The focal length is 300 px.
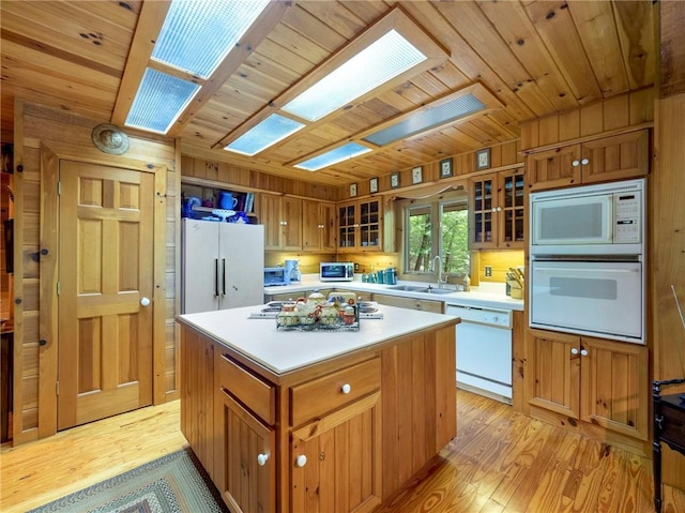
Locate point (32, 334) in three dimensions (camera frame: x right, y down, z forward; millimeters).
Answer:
(-2262, 570, 2211)

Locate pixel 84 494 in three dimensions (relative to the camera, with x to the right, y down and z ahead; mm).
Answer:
(-1454, 1337, 1704)

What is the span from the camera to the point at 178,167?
9.37 feet

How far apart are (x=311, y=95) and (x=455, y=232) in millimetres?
2454

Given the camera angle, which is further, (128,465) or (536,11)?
(128,465)

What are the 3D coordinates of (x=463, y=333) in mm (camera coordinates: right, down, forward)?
(1175, 745, 2930)

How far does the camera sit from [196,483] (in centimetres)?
176

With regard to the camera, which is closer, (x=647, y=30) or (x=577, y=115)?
(x=647, y=30)

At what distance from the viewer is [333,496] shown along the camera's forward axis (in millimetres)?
1280

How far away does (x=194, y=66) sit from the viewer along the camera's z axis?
1.78 metres

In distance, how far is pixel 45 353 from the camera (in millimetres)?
2242

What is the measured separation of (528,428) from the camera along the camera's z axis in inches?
91.2

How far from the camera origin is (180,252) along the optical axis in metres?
2.90

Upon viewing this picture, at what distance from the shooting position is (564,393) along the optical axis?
229 cm

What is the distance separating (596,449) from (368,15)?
3005 mm

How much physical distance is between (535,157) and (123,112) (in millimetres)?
3244

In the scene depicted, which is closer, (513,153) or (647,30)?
(647,30)

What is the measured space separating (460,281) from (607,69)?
2223 millimetres

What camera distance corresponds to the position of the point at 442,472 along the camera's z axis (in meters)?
1.85

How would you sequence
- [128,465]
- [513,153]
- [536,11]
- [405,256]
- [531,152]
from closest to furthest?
[536,11] < [128,465] < [531,152] < [513,153] < [405,256]

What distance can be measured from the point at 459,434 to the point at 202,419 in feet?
5.89

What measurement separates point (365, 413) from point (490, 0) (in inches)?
76.2

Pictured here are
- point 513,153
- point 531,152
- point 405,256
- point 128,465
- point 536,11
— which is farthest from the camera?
point 405,256
